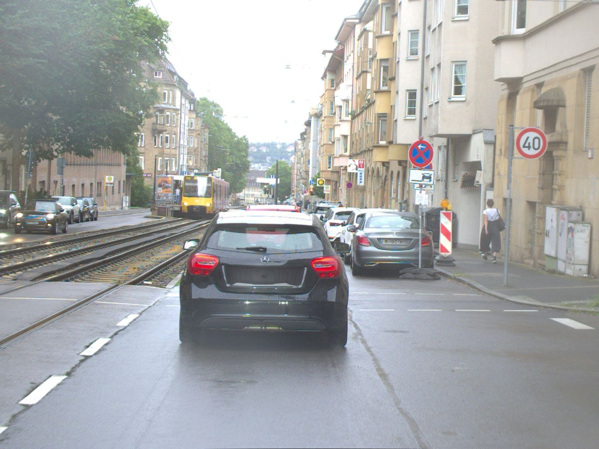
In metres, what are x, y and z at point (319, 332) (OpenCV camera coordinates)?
(0.20, 1.07, 12.85)

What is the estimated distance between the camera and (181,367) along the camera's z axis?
38.1 ft

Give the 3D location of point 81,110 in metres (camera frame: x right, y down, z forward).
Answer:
(-10.91, -5.67, 64.14)

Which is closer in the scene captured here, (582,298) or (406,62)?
(582,298)

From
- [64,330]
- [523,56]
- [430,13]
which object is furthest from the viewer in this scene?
[430,13]

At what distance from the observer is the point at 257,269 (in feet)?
41.8

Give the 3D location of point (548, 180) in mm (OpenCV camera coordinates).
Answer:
(6112, -1084, 31466)

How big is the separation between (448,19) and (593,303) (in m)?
29.1

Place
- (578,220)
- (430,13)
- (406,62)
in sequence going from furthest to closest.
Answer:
(406,62) → (430,13) → (578,220)

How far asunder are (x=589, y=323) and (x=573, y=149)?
1249 centimetres

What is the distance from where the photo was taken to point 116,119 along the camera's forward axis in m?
63.7

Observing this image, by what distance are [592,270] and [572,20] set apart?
6862 millimetres

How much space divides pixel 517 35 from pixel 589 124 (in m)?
7.39

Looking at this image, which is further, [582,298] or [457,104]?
[457,104]

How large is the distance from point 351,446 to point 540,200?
2561cm

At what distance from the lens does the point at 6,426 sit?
8.40 metres

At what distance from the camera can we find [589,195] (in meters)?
27.2

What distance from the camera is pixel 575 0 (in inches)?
1210

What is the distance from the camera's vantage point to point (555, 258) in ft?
99.2

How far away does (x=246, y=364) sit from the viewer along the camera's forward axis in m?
12.6

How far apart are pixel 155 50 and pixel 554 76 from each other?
3498 cm

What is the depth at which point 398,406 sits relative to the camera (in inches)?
380

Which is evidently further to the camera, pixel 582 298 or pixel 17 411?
pixel 582 298
